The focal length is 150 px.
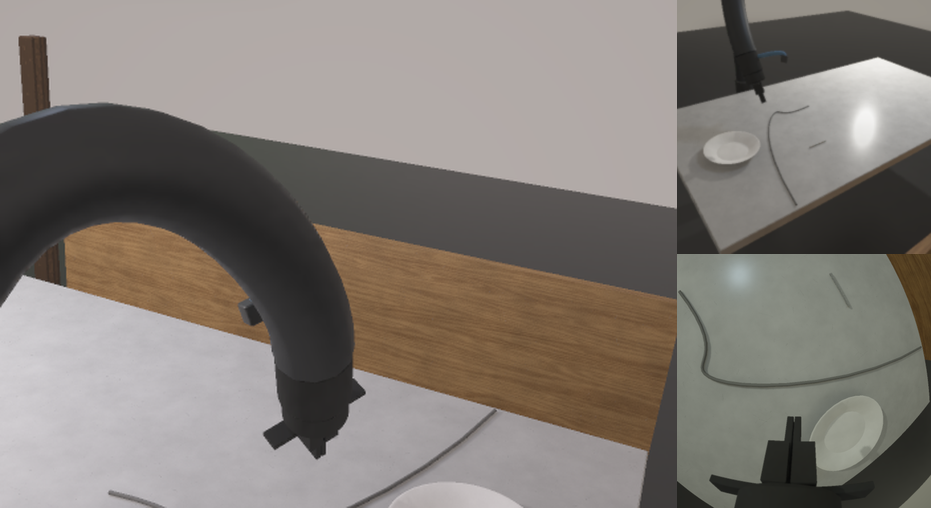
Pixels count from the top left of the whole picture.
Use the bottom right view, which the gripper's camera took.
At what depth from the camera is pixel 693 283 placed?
0.544 ft

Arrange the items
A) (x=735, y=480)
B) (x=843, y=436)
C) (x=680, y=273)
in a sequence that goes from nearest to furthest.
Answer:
(x=735, y=480), (x=680, y=273), (x=843, y=436)

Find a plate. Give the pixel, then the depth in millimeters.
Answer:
[847, 433], 300 millimeters

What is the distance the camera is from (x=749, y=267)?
0.187 meters

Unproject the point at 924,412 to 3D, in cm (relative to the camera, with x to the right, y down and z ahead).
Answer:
(158.2, 42.0, 157.2)

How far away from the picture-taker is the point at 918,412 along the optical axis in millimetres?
386

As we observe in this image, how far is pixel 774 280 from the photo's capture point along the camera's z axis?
0.204 m

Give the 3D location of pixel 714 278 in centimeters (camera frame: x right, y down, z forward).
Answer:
(-13.9, -16.1, 17.5)

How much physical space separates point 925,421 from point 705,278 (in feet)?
8.123

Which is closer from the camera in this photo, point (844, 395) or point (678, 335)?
point (678, 335)

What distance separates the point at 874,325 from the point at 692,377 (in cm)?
33.9

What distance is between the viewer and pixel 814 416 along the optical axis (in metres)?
0.273

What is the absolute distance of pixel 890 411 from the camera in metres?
0.336

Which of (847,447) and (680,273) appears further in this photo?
(847,447)

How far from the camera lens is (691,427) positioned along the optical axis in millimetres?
211

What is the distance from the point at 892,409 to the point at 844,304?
27.0 cm

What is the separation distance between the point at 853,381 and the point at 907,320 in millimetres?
219

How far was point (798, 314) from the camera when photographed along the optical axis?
8.97 inches
